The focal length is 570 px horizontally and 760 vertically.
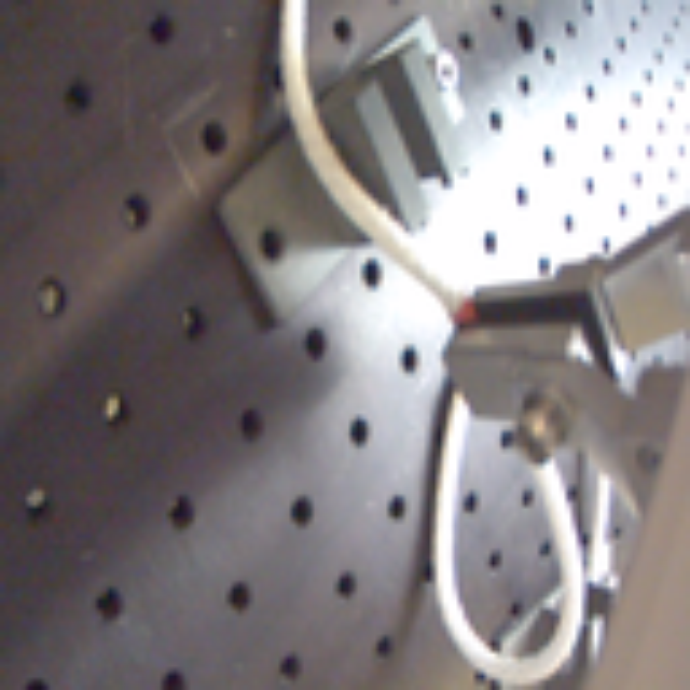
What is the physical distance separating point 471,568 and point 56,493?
0.460 feet

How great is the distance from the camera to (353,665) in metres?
0.16

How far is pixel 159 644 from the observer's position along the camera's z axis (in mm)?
128

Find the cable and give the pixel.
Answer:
[342,191]

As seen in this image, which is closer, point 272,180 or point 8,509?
point 8,509

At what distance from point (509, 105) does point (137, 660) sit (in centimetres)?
18.3

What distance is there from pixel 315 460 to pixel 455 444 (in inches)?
1.96

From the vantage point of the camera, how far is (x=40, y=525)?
111 mm

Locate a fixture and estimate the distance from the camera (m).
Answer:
[385,137], 0.129 m

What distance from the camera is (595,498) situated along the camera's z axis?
0.24 m

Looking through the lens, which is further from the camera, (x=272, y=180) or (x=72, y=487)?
(x=272, y=180)

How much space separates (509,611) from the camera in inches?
8.32

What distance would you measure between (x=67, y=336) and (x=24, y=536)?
0.04 metres

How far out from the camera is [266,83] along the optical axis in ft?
0.46

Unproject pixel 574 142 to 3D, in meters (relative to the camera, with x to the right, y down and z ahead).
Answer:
(0.096, -0.067, 0.225)

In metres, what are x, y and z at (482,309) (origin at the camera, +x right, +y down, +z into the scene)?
(0.032, -0.007, 0.133)

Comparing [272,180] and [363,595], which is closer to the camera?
[272,180]

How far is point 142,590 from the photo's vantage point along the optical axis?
12.5 centimetres

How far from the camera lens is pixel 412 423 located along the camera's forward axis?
17.4 centimetres
